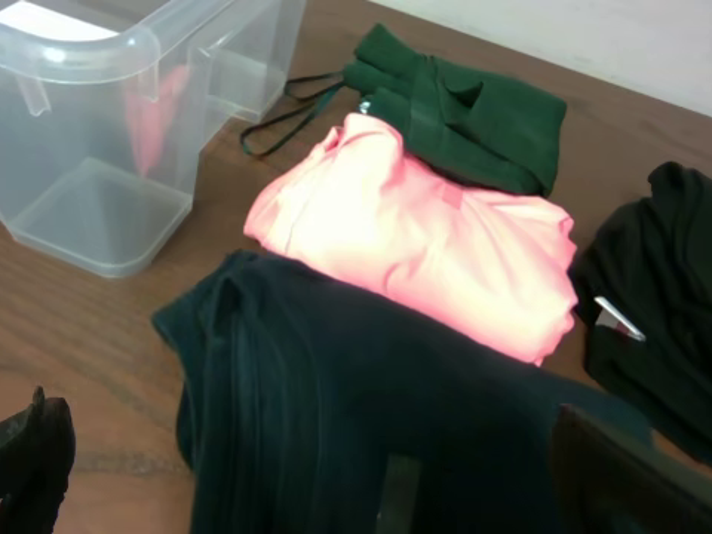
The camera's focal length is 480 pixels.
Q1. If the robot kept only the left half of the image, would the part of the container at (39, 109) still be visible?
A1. yes

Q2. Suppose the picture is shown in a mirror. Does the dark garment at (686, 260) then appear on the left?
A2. yes

